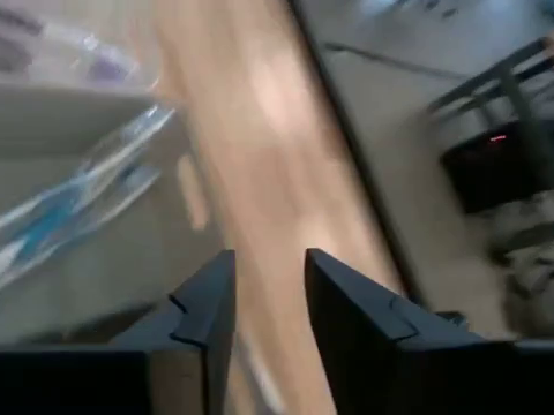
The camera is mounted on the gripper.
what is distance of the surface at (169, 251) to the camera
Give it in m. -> Around 0.30 m.
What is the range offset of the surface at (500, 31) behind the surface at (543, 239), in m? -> Around 1.97 m.
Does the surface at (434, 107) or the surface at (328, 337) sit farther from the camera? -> The surface at (434, 107).
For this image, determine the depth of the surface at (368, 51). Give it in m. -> Around 2.69 m.
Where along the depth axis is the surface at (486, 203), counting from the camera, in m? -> Around 2.58 m.
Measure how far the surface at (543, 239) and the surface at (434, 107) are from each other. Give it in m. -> Around 1.18 m.
